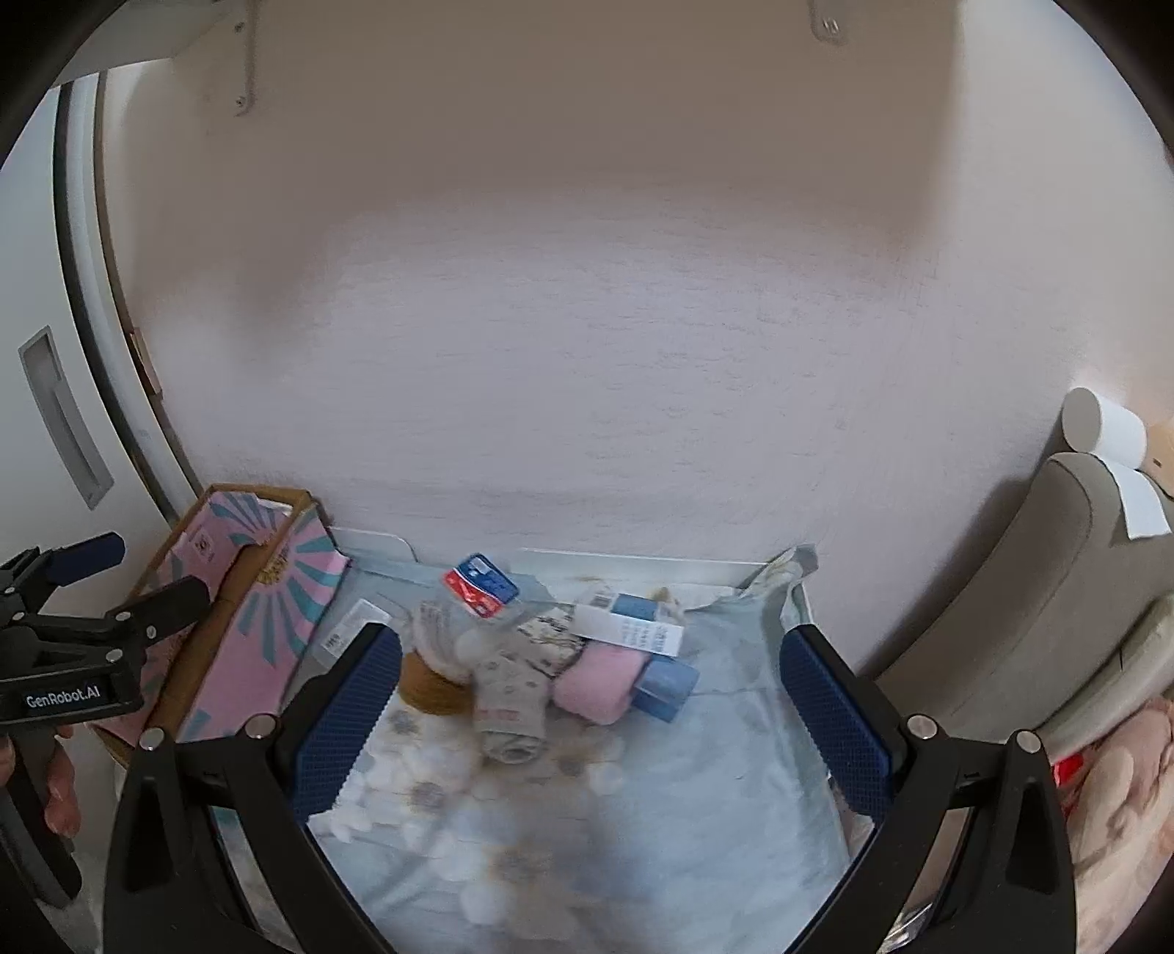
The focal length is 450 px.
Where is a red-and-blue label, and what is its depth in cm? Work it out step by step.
Pixel: (481, 584)
Edges: (464, 603), (498, 569)
Span in the image = √((498 − 464)² + (603 − 569)²) = 48 px
Actual span ≈ 4.2 cm
Distance = focal length × actual span ÷ span in the image = 450 × 4.2 ÷ 48 = 39.4 cm
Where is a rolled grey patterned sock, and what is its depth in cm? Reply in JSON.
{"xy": [511, 705], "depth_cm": 29.1}
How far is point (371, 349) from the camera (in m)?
0.273
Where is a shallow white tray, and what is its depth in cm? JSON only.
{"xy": [649, 569], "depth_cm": 37.0}
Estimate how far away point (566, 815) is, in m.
0.246
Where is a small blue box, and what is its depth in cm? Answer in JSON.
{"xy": [665, 687], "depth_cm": 29.7}
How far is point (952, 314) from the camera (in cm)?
20.9
